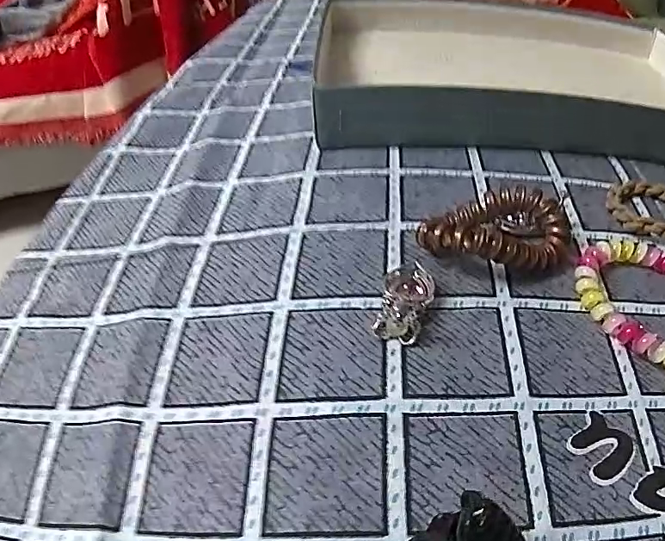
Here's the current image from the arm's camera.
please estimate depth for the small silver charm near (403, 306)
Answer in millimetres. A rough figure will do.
The small silver charm near (403, 306) lies at roughly 178 mm from the camera.
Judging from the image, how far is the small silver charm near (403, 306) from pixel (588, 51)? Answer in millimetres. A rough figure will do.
Between the small silver charm near (403, 306) and pixel (588, 51), the distance is 357 mm.
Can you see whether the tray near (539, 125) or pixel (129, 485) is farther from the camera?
Comparing the tray near (539, 125) with pixel (129, 485), the object at greater depth is the tray near (539, 125).
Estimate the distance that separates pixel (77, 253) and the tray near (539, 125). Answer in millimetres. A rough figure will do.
The straight-line distance between pixel (77, 253) and the tray near (539, 125) is 230 mm.
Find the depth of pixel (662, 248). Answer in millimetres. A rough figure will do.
The camera sees pixel (662, 248) at a depth of 201 mm.
